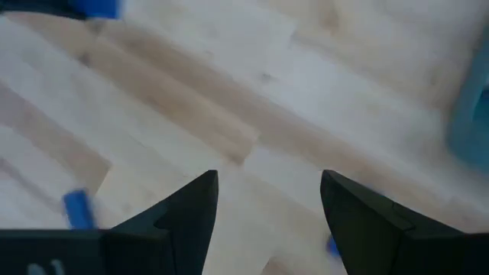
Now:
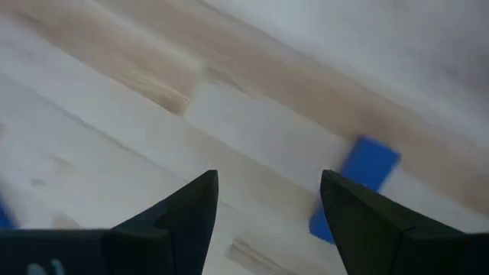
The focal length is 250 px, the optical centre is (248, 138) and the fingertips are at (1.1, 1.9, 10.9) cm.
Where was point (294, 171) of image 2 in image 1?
[314, 205]
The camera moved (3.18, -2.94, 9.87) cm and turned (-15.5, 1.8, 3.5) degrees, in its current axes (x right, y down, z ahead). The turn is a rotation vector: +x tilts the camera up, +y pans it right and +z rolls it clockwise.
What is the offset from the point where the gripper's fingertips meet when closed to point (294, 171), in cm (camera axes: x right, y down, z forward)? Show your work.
In image 1: (314, 205)
Lens distortion: small
With the camera's turn undone = (314, 205) rotated by (15.5, -1.8, -3.5) degrees = (305, 132)
Disparity in y = 132 - 171 = -39 px
Pixels from centre = 132 - 138 = -6 px
Depth = (focal length * move down - pixels from centre * move ahead) / disparity = (250 * (-2.94) - (-6) * 9.87) / (-39) = (-735 - (-59.22)) / (-39) = -675.78 / (-39) = 17.3 cm
Right of the camera = (x - centre x) * depth / focal length = (294 - 248) * 17.3 / 250 = 3.2 cm
Down from the camera = (y - centre y) * depth / focal length = (171 - 138) * 17.3 / 250 = 2.3 cm
Offset = (right, down, depth) - fingertips = (3.2, 2.3, 17.3) - (1.1, 1.9, 10.9) = (2.1, 0.4, 6.4) cm
If I closed now, would that point be between the fingertips? no
